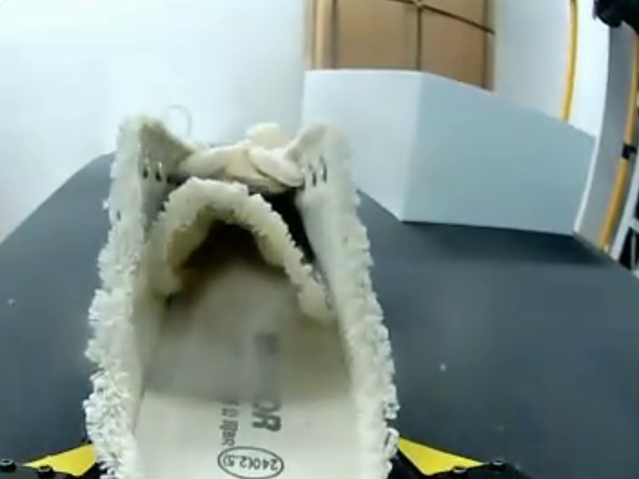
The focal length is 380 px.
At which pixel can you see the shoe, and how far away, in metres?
(235,369), 0.121 metres

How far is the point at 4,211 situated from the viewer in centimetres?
128.6

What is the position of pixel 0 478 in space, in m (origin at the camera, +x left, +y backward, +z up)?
(0.065, -0.047, -0.047)

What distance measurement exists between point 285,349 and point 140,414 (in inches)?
2.27

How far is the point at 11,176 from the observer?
1.249 metres

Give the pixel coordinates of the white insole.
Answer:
(244, 421)

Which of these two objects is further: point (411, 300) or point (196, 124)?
point (196, 124)

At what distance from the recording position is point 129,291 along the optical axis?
0.290 feet

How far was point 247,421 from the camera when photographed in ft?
0.331

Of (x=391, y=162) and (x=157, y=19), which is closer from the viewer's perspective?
(x=391, y=162)

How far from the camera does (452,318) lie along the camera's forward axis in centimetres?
21.5

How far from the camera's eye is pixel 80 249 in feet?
0.793

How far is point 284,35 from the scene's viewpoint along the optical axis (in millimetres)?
1358

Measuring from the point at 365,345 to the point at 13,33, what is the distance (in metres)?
1.781

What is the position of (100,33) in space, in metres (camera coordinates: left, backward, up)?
(0.784, -1.164, 0.852)

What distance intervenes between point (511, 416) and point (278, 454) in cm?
11.5

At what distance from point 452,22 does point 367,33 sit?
0.412 metres

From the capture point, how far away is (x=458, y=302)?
234mm

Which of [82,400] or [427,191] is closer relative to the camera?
[82,400]
